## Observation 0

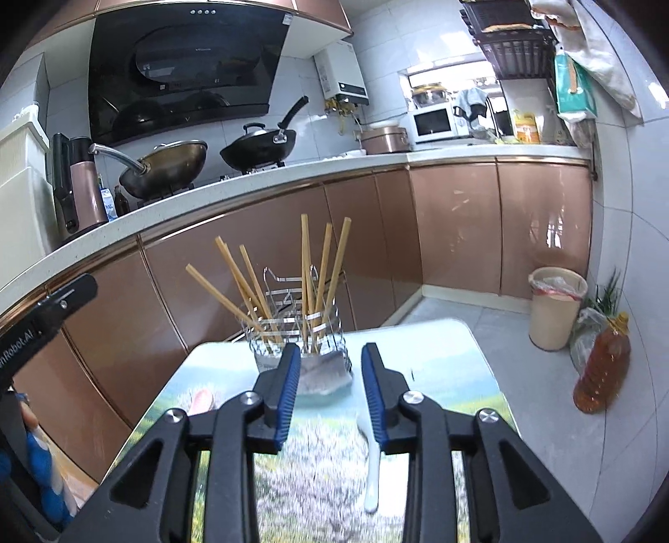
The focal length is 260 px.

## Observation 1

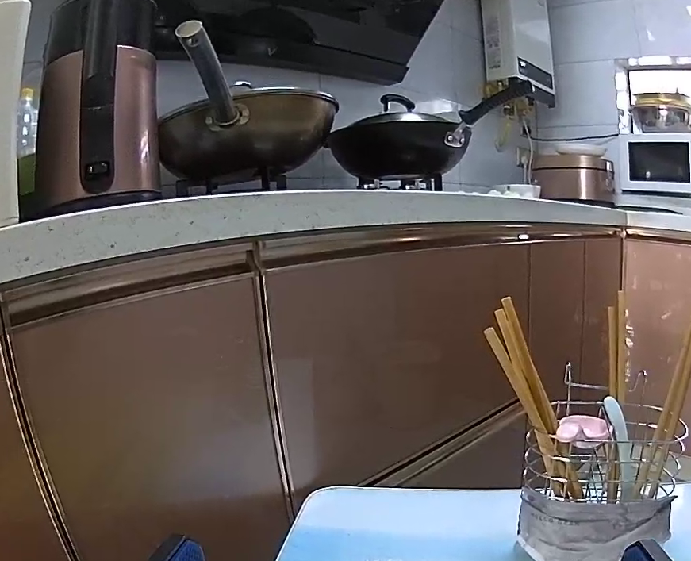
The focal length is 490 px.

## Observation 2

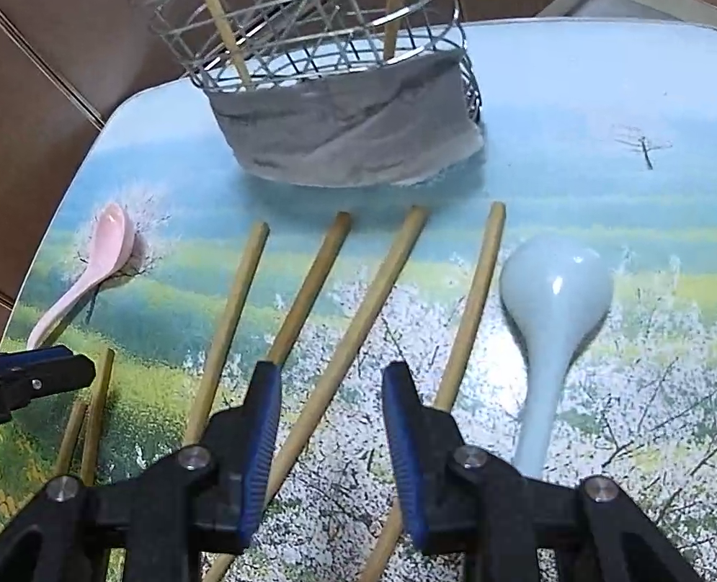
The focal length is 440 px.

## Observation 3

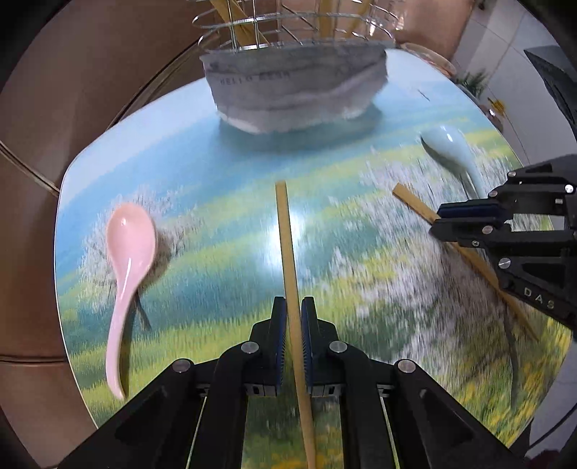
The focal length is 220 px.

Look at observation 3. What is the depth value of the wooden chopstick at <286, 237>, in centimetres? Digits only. 13
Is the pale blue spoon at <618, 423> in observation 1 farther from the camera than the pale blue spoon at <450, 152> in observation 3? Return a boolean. true
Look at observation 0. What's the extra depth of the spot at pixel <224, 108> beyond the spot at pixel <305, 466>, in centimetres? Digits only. 67
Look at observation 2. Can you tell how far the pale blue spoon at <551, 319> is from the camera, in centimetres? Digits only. 16
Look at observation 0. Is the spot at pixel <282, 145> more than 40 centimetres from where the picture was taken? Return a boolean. true
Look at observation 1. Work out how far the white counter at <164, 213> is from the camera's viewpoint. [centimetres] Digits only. 42
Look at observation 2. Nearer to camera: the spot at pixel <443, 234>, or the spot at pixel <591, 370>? spot at pixel <591, 370>
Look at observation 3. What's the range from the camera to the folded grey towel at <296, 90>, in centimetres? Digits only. 11
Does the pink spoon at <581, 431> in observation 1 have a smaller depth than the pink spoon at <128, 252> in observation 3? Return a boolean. false
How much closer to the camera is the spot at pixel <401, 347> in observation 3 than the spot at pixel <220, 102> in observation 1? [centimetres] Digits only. 50
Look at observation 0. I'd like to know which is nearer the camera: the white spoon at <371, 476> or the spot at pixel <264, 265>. white spoon at <371, 476>
